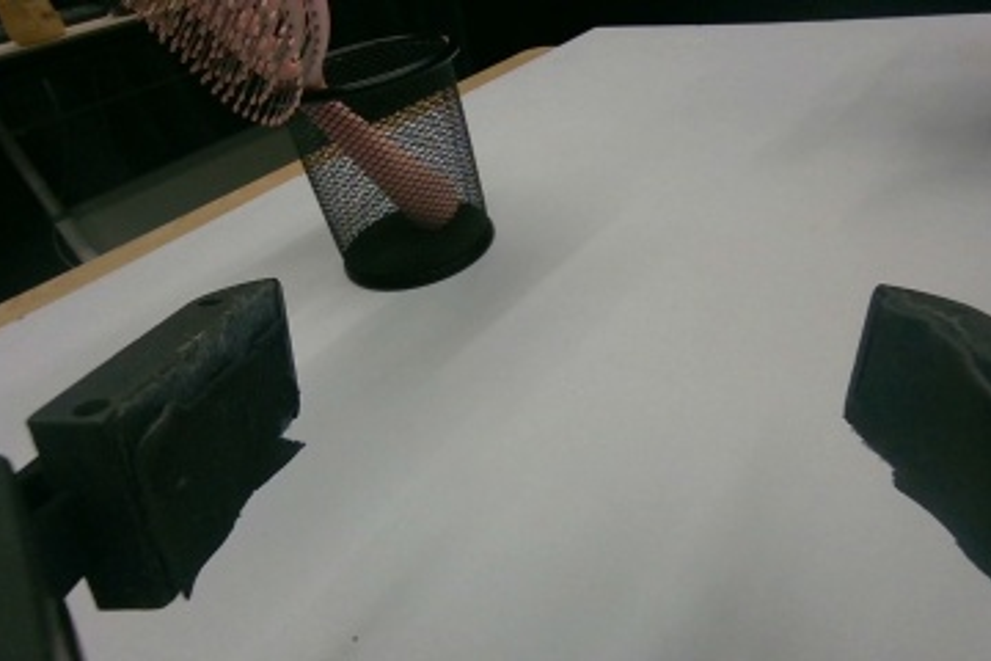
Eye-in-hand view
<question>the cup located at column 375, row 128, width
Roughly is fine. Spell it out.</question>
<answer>three inches</answer>
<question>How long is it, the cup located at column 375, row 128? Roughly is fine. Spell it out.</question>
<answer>five inches</answer>
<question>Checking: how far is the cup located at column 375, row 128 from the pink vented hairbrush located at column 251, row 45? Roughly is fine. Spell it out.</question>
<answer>two inches</answer>
